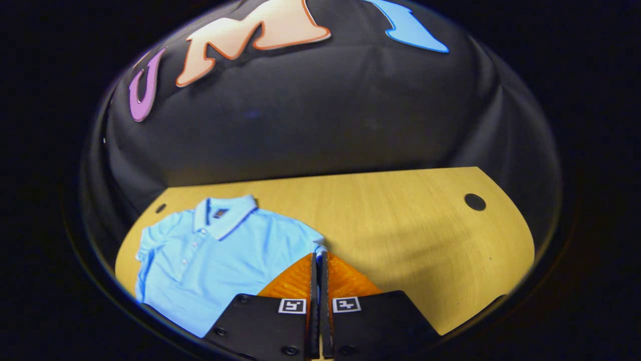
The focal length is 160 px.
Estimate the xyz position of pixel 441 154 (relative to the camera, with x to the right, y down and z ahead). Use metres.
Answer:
(0.299, -0.084, 0.310)

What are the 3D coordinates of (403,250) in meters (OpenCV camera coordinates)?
(0.098, 0.089, 0.160)

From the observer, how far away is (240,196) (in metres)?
0.31

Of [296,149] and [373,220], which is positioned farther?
[296,149]

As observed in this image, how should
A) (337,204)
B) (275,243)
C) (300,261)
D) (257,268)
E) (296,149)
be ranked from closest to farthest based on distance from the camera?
(300,261), (257,268), (275,243), (337,204), (296,149)

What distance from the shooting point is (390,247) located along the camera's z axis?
0.552ft

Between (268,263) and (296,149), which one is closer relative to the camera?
(268,263)

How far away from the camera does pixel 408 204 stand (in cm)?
22.2

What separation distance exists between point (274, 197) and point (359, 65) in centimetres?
32.6

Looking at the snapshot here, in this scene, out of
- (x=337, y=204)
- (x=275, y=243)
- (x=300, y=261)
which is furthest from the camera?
(x=337, y=204)

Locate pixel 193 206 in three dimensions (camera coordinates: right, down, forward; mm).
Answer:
(-320, 61, 304)

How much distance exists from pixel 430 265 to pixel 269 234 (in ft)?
0.76

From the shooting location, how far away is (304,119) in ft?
0.90

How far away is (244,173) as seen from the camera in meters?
0.35

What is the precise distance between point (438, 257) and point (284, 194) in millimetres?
277

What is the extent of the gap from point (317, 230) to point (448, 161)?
0.38 meters

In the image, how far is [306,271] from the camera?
10.3 cm

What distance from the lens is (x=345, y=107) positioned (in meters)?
0.26

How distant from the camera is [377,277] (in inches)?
5.44

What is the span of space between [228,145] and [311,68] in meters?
0.25

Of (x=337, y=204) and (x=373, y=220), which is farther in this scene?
(x=337, y=204)

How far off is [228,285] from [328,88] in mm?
388

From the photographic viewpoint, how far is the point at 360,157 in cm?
32.0
